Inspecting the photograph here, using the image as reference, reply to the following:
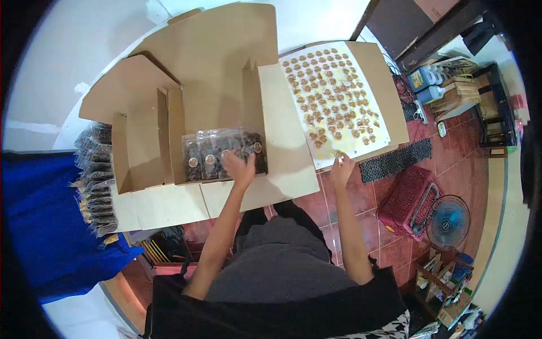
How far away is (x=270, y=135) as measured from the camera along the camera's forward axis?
599 mm

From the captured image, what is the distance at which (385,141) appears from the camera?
1.899ft

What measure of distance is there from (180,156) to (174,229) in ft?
3.40

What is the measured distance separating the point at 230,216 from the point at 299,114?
0.43 meters

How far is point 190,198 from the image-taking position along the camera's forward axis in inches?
24.42

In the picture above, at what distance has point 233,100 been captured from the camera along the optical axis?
0.60 meters

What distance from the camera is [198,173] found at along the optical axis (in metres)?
0.58

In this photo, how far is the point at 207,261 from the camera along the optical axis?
289 mm

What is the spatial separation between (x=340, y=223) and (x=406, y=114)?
4.738 ft

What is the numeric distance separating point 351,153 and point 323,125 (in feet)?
0.47

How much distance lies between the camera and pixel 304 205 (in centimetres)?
123.2

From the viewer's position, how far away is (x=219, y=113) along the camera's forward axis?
0.62 meters

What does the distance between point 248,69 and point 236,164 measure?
0.37 metres

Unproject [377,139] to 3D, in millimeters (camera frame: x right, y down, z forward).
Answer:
(418, -97, 576)

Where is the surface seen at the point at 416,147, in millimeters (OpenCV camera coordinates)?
(1328, -159, 1151)

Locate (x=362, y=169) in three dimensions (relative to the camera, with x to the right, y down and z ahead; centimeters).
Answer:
(69.2, 3.7, 117.8)

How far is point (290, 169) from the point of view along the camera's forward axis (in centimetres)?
60.0

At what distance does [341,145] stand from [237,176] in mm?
381
